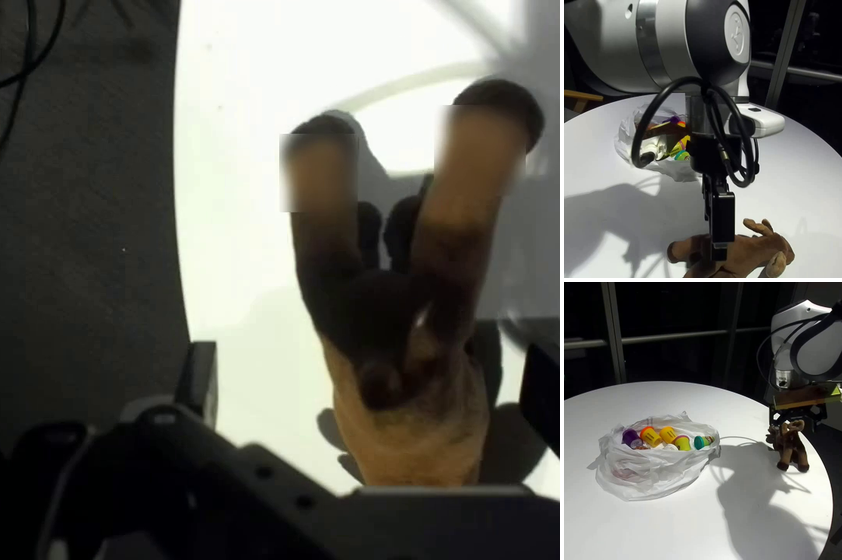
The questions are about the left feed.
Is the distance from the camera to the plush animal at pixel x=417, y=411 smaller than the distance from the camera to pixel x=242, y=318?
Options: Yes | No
Yes
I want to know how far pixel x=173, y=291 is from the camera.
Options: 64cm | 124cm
124cm
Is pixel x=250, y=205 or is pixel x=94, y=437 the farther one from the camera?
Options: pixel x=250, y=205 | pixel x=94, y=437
pixel x=250, y=205
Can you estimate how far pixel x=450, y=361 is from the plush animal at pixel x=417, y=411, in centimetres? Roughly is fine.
2cm
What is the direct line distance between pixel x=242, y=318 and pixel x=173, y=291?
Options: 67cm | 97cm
97cm
